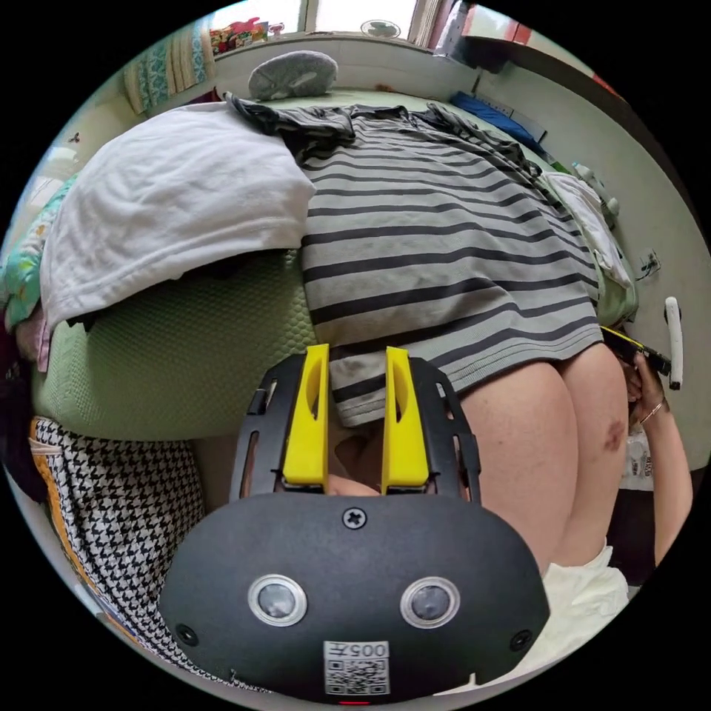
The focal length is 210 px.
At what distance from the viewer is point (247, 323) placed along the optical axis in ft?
0.588

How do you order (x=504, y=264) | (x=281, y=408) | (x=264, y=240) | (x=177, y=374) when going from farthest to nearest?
(x=504, y=264) → (x=177, y=374) → (x=264, y=240) → (x=281, y=408)

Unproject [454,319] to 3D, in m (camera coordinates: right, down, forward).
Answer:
(0.096, -0.040, 0.192)

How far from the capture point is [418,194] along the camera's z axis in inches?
8.83

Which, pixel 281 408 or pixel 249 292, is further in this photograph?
pixel 249 292

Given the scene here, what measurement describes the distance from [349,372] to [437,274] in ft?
0.436

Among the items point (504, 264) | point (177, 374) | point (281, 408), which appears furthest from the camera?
point (504, 264)

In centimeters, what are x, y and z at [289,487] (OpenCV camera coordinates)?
(-2.3, 4.3, 6.0)

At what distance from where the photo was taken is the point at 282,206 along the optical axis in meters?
0.137

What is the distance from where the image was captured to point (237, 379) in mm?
185

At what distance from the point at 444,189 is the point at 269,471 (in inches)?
14.99

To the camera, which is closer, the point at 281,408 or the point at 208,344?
the point at 281,408

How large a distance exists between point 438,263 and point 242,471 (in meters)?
0.234

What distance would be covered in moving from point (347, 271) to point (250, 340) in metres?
0.112

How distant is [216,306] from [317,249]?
4.49 inches

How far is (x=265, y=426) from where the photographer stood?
0.075 metres

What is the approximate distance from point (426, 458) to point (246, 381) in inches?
7.06

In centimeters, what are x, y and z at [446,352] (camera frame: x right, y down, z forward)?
(8.4, -0.6, 18.4)

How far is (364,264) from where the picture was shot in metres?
0.189

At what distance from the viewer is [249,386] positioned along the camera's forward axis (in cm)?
18.9

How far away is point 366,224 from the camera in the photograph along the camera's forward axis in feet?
0.648

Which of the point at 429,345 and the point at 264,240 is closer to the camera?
the point at 264,240

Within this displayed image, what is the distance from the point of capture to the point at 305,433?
0.244ft
